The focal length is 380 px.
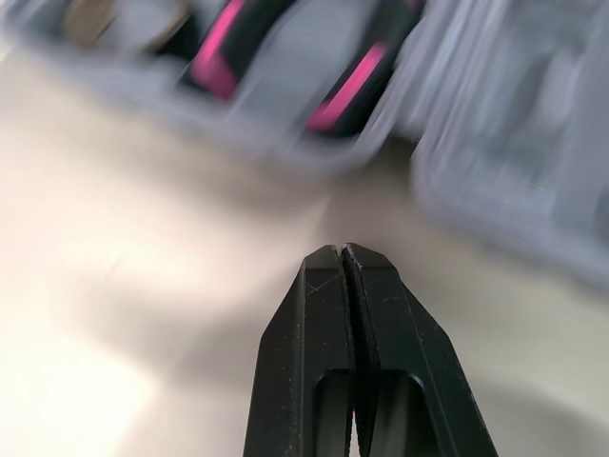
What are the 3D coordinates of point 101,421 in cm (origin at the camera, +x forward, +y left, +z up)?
(8.7, 4.8, -4.6)

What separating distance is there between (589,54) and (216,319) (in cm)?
13.3

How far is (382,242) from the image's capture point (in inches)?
3.75

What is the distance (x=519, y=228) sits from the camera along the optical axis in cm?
8.3

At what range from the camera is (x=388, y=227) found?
0.096 m

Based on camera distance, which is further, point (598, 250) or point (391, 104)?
point (391, 104)

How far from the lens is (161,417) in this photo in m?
0.087

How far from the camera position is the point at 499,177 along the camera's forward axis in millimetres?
97

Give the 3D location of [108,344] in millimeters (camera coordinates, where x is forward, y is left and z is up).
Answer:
(93, 49, -29)

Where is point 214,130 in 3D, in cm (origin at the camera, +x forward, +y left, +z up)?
(10.9, 2.6, 2.8)

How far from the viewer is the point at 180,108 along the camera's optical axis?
0.112m

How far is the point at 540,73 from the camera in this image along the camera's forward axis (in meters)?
0.109

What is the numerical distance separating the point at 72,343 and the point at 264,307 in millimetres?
49

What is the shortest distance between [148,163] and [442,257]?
3.34 inches

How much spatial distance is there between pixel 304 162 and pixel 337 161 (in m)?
0.010

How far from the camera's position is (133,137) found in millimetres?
110

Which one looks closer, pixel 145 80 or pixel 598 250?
pixel 598 250

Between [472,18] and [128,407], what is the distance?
0.465 ft

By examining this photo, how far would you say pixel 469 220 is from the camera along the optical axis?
8.8cm

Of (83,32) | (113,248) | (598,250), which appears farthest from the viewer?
(83,32)

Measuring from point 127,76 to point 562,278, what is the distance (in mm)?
137

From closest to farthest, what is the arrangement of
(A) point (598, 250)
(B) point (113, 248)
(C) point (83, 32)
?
(A) point (598, 250), (B) point (113, 248), (C) point (83, 32)
